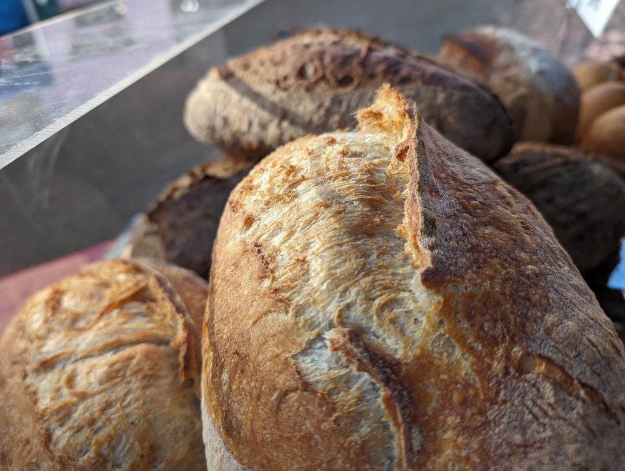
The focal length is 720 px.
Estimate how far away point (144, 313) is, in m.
0.51
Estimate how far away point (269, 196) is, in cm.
45.4
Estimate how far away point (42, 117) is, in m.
0.42
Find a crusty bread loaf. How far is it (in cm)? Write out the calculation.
Location: (334, 95)
Edge pixels: (192, 92), (502, 105)
Size in pixels = √((502 − 192)² + (105 − 92)²) = 310 px
Real size ≈ 26.0 cm
Depth = focal length × real size ÷ size in pixels = 720 × 26.0 ÷ 310 = 60.4 cm
